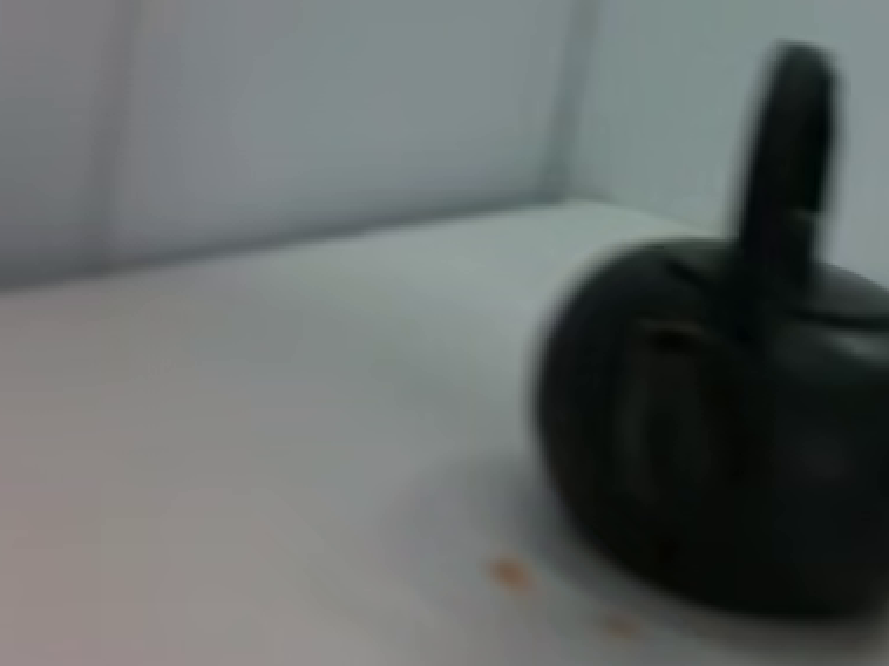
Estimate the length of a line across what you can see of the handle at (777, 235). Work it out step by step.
True size ≈ 8.4 cm
Opposite edges: (756, 342), (816, 47)
Apparent size = √((816 - 756)² + (342 - 47)²) = 301 px
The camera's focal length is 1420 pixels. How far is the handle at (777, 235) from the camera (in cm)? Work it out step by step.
Distance from the camera = focal length · true size / apparent size = 1420 · 8.4 / 301 = 39.6 cm
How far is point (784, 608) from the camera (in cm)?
38.8
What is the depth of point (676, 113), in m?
0.889
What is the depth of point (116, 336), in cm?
52.5
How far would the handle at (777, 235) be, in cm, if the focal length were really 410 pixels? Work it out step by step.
Distance from the camera = focal length · true size / apparent size = 410 · 8.4 / 301 = 11.4 cm
